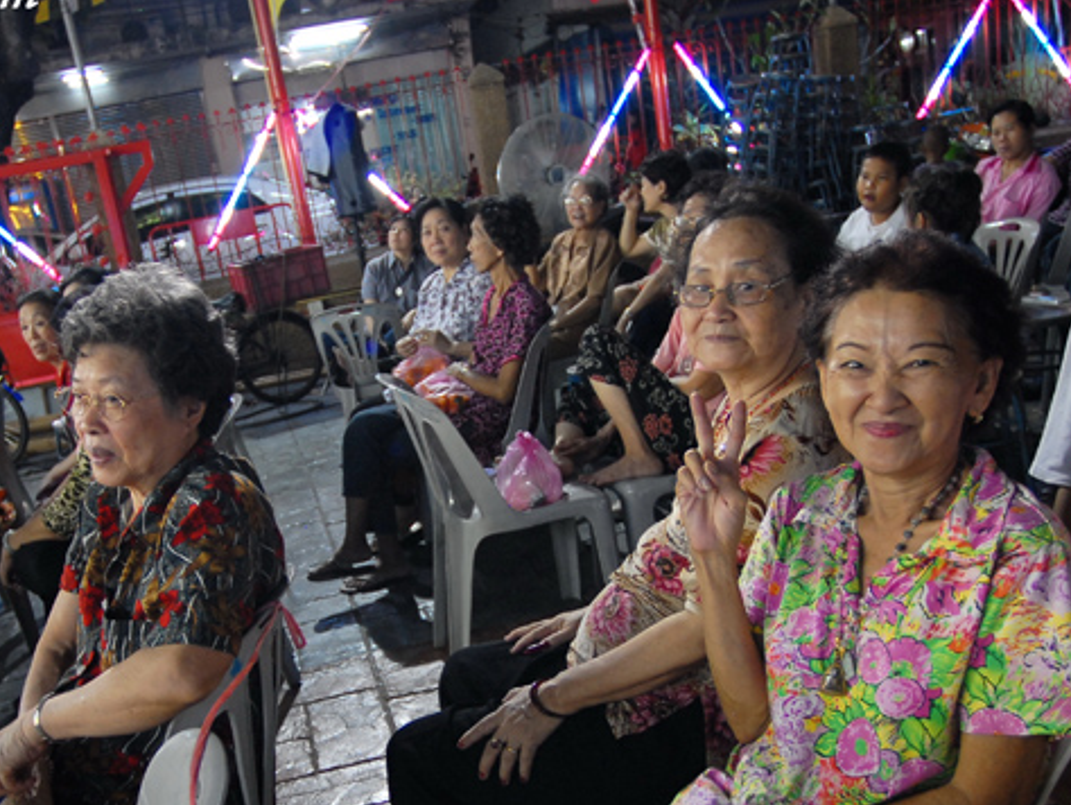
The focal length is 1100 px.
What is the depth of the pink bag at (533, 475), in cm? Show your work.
Edge pixels: (525, 430), (525, 510)
Real span ~ 24.6 cm
Span in the image = 510 - 430 = 80 px
Depth = focal length * real span / span in the image = 1100 * 24.6 / 80 = 338.2 cm
